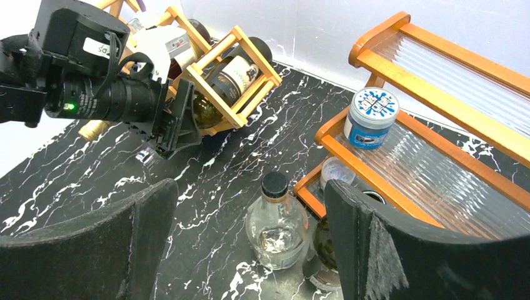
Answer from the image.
After a horizontal flip of the picture, would the white label seen at column 94, row 47 sit further to the right or left than the labelled bottle seen at column 277, row 221?
Right
Scanning this photo from bottom to top, which of the black cap seen at column 275, row 182 or the white label seen at column 94, row 47 do you reach last?
The white label
Suppose the white label seen at column 94, row 47 leans over sideways onto the dark bottle seen at column 232, row 75. Which side of the white label seen at column 94, row 47 should be propped, left or right, camera's view?
Right
If the gripper ignored the item closer to the image's top edge, which of the black cap seen at column 275, row 182 or the dark bottle seen at column 232, row 75 would it pick?
The black cap
